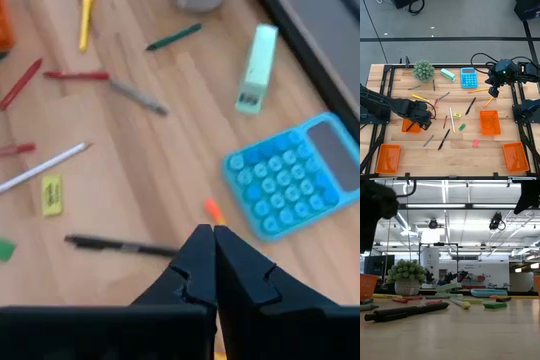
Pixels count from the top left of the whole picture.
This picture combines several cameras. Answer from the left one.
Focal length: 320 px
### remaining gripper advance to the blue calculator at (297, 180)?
25.0 cm.

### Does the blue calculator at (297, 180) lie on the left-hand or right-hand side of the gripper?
Right.

